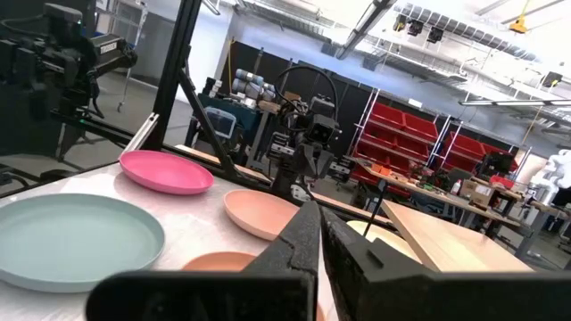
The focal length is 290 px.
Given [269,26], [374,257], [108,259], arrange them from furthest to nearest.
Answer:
[269,26] > [108,259] > [374,257]

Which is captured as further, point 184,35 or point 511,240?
point 511,240

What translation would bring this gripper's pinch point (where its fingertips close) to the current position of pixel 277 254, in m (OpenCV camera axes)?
(-0.013, 0.003, -0.043)

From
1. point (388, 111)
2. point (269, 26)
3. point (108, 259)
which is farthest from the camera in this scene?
point (269, 26)

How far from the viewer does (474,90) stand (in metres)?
4.514

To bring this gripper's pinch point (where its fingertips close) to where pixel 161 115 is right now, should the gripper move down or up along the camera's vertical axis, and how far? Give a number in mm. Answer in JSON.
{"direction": "up", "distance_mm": 134}

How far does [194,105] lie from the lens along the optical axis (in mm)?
708

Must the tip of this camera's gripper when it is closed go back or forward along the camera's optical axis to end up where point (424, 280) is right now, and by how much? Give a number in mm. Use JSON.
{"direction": "back", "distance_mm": 72}

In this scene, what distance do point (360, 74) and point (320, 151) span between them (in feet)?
14.661

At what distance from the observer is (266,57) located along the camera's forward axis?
13.310 ft

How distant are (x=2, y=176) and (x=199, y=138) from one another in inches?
93.67

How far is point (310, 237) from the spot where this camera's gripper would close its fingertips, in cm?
3.4

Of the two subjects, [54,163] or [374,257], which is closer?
[374,257]

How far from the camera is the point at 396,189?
10.066ft

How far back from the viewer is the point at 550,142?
4.379 meters

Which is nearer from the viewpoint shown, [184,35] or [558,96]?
[184,35]

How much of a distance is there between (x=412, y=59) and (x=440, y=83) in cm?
64.6

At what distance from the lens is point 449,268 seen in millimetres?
284

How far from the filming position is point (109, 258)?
336 mm

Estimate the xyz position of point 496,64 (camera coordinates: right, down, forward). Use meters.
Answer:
(2.965, -1.376, 4.042)

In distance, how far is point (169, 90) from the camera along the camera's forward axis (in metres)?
0.704

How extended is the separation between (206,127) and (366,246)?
2.281ft

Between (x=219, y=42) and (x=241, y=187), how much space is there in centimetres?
429.1

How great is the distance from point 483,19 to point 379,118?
160.2 cm

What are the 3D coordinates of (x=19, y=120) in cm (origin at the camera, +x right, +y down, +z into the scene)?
(-55.0, -8.5, 59.0)

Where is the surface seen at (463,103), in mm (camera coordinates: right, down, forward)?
(2816, -926, 4565)

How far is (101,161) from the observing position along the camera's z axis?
0.611 meters
